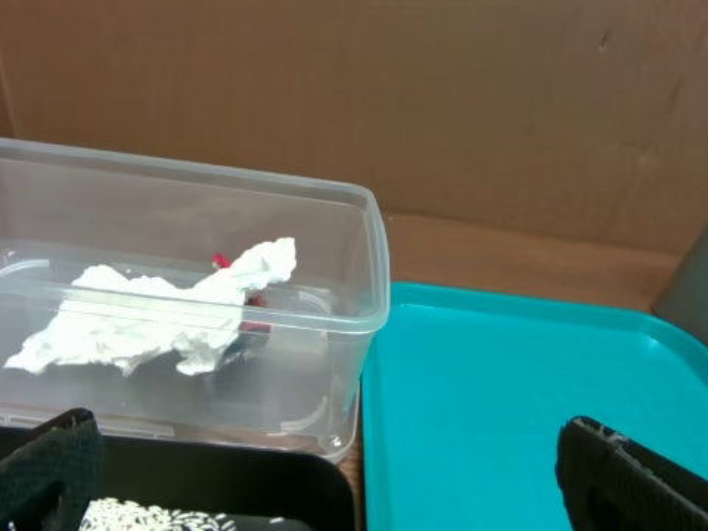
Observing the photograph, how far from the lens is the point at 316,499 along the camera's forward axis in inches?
9.31

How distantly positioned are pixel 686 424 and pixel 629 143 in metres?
0.347

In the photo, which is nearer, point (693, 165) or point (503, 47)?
point (503, 47)

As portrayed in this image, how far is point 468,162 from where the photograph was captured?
0.594 m

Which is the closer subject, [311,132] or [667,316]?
[667,316]

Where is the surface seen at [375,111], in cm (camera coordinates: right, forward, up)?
(2.4, 57.0, 18.2)

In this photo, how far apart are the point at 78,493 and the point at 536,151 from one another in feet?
1.944

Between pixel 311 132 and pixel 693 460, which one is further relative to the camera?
pixel 311 132

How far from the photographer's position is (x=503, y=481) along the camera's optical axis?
28.8cm

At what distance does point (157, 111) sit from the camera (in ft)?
1.946

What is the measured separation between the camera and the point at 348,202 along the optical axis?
377mm

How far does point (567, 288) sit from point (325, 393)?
356mm

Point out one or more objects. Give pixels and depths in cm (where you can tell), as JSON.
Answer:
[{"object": "tub", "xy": [360, 280]}, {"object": "napkin", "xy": [154, 319], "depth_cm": 22.9}]

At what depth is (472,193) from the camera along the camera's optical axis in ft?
2.014

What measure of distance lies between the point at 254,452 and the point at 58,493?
0.531 feet

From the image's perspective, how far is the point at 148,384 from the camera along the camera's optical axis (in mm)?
264

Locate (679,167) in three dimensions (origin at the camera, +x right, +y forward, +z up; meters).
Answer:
(0.388, 0.587, 0.117)

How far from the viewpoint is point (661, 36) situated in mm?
515
